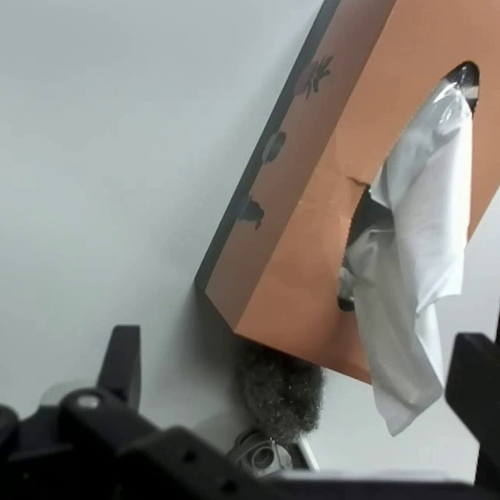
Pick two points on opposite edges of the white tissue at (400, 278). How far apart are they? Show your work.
Actual span ≈ 18.2 cm
Edge pixels: (377, 407), (436, 88)
Apparent span = √((436 - 377)² + (407 - 88)²) = 324 px
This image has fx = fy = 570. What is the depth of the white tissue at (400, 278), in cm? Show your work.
Depth = focal length × actual span / apparent span = 570 × 18.2 / 324 = 32.0 cm
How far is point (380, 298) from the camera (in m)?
0.314
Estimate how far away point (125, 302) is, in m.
0.457
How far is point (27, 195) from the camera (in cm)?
42.1
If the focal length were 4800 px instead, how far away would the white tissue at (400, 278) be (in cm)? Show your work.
Depth = focal length × actual span / apparent span = 4800 × 18.2 / 324 = 269.6 cm
